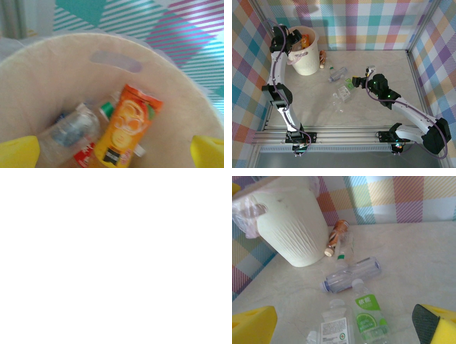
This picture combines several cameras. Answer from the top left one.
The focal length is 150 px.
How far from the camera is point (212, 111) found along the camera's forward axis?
0.632 ft

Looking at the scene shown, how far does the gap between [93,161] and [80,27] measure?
243 millimetres

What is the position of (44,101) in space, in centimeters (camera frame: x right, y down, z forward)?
(-9.3, 2.4, 20.9)

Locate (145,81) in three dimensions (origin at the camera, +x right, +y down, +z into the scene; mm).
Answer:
(54, -4, 240)

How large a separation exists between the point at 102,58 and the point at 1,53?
0.404ft

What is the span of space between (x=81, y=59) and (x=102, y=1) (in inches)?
4.37

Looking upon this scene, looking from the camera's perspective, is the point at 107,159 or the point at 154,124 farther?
the point at 154,124

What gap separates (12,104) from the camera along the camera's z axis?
147 millimetres

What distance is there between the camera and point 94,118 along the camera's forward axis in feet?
0.876

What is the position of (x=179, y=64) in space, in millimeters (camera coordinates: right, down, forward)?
(128, -36, 284)

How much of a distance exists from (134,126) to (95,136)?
8.8cm

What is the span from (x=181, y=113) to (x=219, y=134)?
5.3cm

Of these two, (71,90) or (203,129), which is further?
(71,90)

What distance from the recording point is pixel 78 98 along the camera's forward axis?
269 millimetres

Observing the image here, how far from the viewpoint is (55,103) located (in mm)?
240

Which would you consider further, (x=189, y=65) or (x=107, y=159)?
(x=189, y=65)

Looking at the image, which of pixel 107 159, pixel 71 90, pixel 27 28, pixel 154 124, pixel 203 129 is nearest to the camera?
pixel 203 129

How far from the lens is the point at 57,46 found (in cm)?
17.0

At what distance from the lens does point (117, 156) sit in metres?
0.221

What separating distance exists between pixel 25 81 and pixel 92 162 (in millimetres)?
170

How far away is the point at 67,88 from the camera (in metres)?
0.232

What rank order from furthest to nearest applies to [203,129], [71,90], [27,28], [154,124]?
1. [27,28]
2. [154,124]
3. [71,90]
4. [203,129]

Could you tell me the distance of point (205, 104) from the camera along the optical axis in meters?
0.199
